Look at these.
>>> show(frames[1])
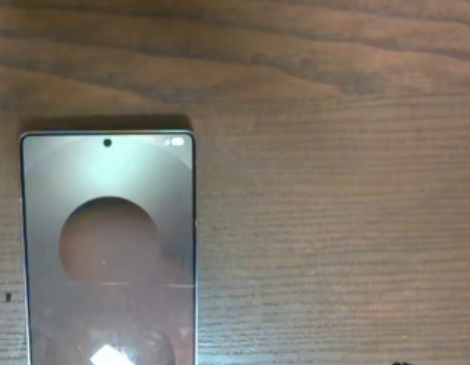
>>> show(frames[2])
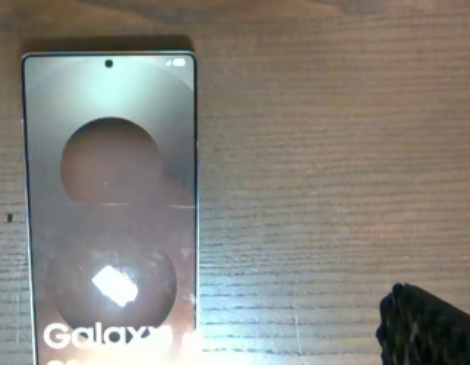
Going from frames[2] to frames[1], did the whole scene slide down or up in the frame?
down
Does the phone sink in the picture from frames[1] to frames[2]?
no
